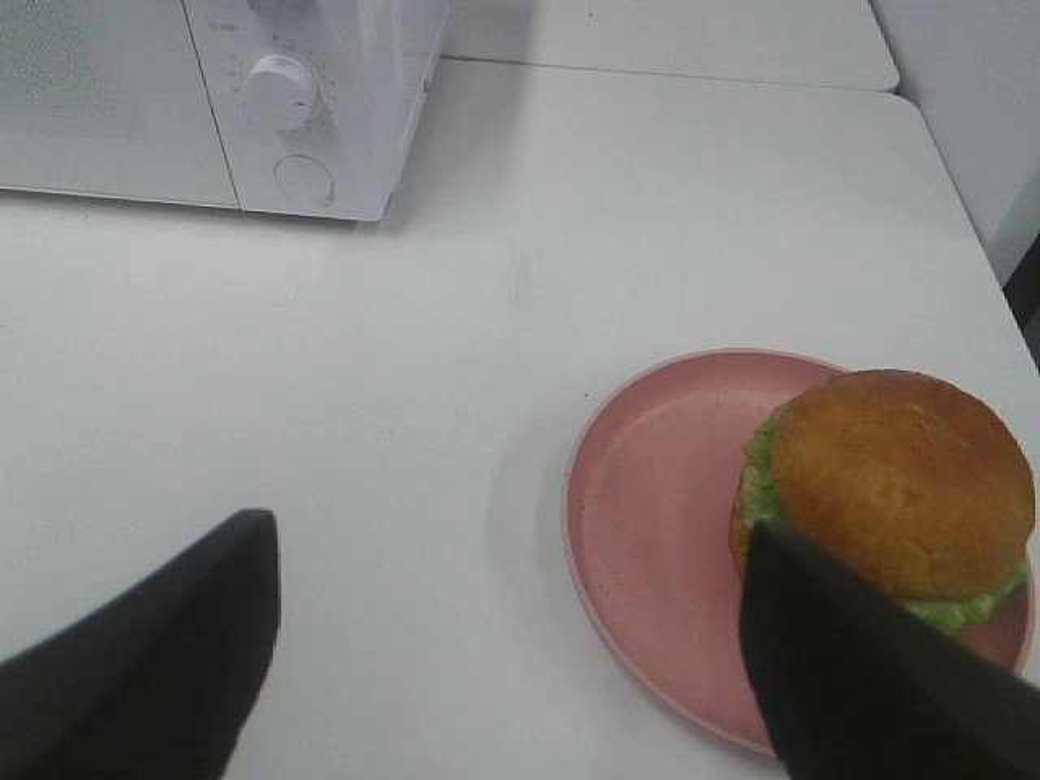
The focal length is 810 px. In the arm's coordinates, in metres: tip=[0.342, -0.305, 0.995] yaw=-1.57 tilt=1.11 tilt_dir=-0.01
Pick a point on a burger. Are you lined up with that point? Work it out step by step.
Burger: pixel (894, 489)
Spot straight below the gripper: below the picture
Gap right in the picture: about 0.145 m
Gap up in the picture: about 0.108 m
Picture right, in the arm's axes = (cos(yaw), sin(yaw)) = (cos(-1.57), sin(-1.57)) = (0.001, -1.000)
Picture up, in the arm's axes = (-sin(yaw), cos(yaw)) = (1.000, 0.001)
Move = gap right * picture right + gap up * picture up = 0.145 * (0.001, -1.000) + 0.108 * (1.000, 0.001) = (0.108, -0.145) m
Goal = tip + move = (0.342, -0.305) + (0.108, -0.145) = (0.450, -0.450) m
Distance to move = sqrt(0.108^2 + (-0.145)^2) = 0.181 m
Lined up (within 0.02 m)? 0.181 >= 0.02, so no
